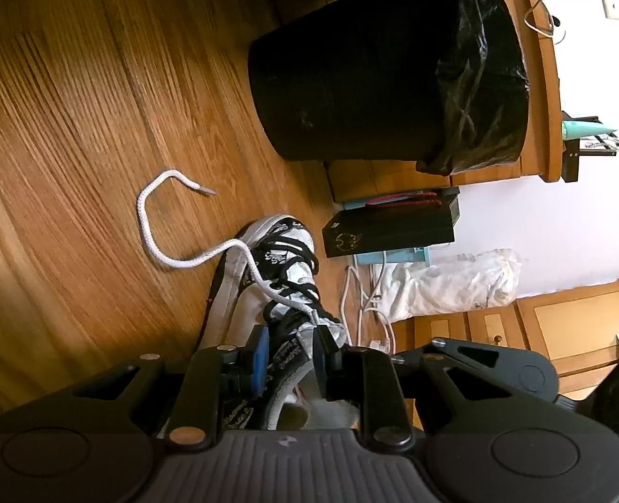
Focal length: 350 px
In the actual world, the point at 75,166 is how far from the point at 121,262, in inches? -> Approx. 2.4 inches.
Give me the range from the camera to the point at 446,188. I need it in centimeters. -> Approx. 64.2 centimeters.
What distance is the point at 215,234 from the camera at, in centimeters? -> Approx. 27.8 centimeters.
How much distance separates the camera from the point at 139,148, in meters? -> Approx. 0.199 meters.
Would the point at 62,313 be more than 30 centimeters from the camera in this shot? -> Nope.
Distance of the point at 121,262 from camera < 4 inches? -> Nope.
